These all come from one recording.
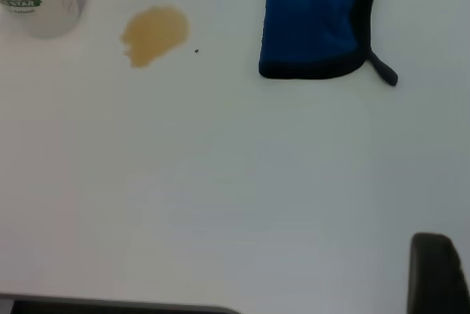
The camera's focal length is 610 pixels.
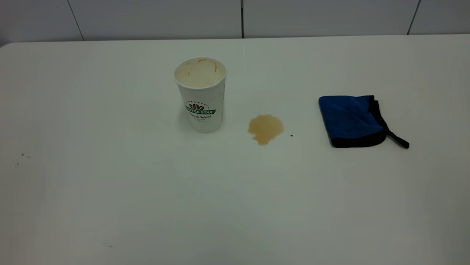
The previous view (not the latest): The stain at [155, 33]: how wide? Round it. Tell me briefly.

A gripper closing on the stain at [155, 33] needs an opening of about 7 centimeters.

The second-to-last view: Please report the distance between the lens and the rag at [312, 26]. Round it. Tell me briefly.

The distance from the camera to the rag at [312, 26] is 60 centimeters.

